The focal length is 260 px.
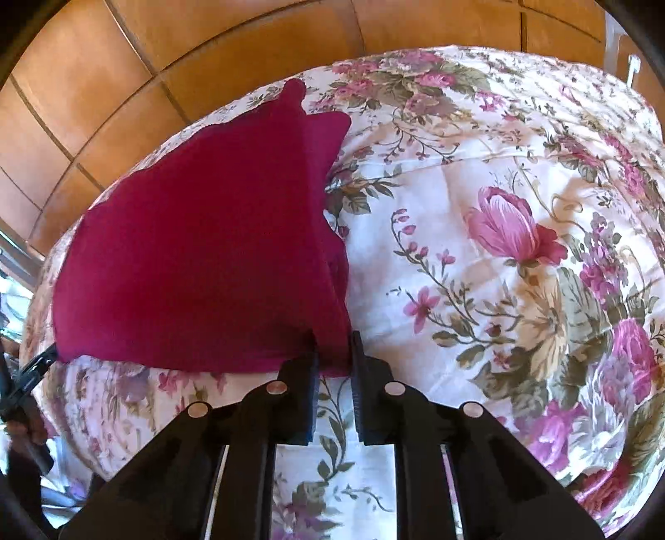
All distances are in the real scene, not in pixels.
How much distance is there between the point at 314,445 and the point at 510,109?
1.104 ft

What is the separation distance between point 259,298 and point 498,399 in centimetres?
11.9

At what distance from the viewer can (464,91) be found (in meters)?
0.21

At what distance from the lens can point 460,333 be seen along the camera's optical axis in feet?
0.34

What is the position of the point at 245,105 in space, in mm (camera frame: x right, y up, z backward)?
(-130, 260, -302)

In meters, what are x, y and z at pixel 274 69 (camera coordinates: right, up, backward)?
(-0.113, 0.406, -0.360)

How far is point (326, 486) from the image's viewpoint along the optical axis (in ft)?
0.29

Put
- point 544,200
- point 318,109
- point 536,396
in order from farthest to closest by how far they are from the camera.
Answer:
point 318,109 → point 544,200 → point 536,396

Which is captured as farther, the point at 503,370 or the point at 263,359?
the point at 263,359

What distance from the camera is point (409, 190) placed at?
15.1 centimetres

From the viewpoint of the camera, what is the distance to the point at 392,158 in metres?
0.17

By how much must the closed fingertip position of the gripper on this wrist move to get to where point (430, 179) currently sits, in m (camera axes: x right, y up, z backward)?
(0.064, 0.103, -0.022)

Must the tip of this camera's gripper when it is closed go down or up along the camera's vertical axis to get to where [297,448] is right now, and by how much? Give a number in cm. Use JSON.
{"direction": "down", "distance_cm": 4.2}

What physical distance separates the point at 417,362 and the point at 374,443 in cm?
4.9

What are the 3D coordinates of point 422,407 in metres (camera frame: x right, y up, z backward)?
(0.027, -0.038, -0.066)

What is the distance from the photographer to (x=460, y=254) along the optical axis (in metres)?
0.12

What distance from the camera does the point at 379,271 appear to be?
13.0 centimetres

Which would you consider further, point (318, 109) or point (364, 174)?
point (318, 109)

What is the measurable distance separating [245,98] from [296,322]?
393 millimetres

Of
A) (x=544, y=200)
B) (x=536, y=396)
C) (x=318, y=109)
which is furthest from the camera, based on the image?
(x=318, y=109)

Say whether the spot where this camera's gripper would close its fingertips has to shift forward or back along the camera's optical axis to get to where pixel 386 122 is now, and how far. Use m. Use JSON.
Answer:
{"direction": "forward", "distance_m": 0.072}

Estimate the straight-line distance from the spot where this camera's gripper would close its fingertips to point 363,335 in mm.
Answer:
21

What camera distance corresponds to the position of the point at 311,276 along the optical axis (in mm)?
111

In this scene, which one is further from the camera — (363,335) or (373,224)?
(373,224)

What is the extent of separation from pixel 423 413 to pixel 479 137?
0.694 feet

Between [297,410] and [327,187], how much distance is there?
5.68 inches

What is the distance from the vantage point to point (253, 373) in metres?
0.12
